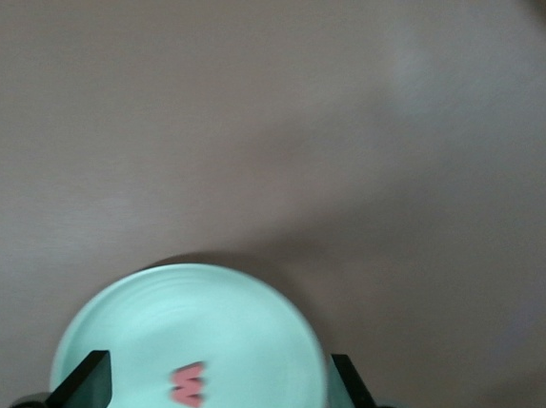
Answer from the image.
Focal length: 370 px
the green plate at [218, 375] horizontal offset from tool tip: left by 1.0 cm
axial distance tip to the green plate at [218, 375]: 12.4 cm
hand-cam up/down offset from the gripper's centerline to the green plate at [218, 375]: down by 6.3 cm
